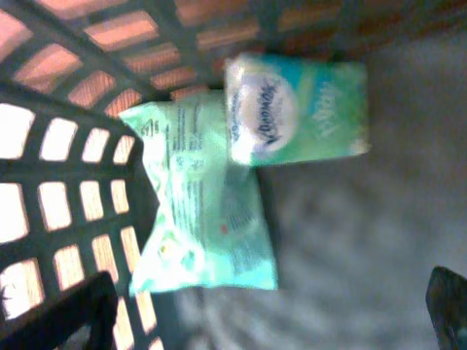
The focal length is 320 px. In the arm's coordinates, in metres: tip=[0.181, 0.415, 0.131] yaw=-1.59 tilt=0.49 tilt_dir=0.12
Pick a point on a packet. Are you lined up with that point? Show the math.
Packet: pixel (208, 251)
Spot straight below the gripper: (284, 232)
Error right in the picture ≈ -0.039 m
Error up in the picture ≈ -0.005 m
Picture right, in the arm's axes = (cos(yaw), sin(yaw)) = (cos(-1.59), sin(-1.59)) = (-0.019, -1.000)
Picture up, in the arm's axes = (-sin(yaw), cos(yaw)) = (1.000, -0.019)
Move = error right × picture right + error up × picture up = -0.039 × (-0.019, -1.000) + (-0.005) × (1.000, -0.019) = (-0.004, 0.039) m
New position = tip + move = (0.181, 0.415) + (-0.004, 0.039) = (0.177, 0.454) m
Length of the move = √((-0.004)² + 0.039²) = 0.039 m
Lined up (within 0.02 m)? 0.039 ≥ 0.02, so no
